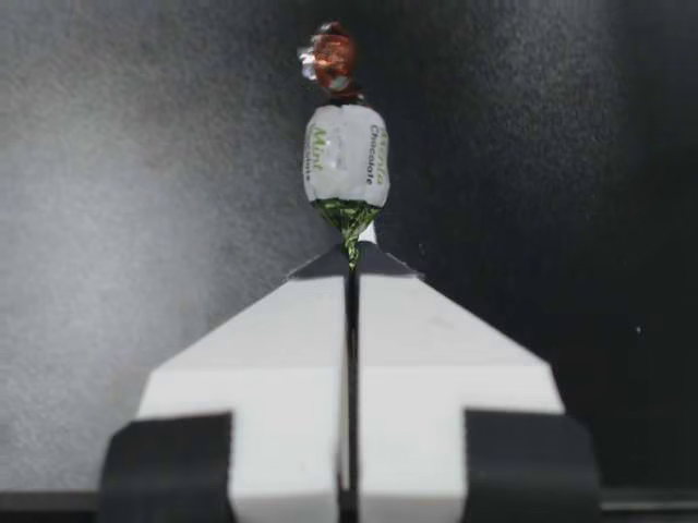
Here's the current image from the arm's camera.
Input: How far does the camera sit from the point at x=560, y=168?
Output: Around 32.0cm.
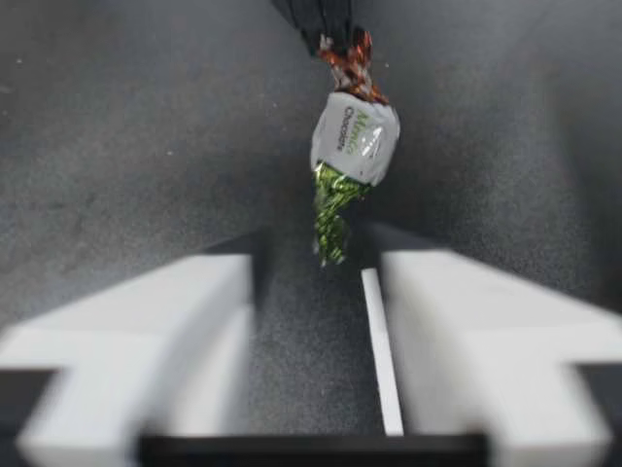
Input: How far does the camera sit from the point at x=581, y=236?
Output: Around 35.6cm.
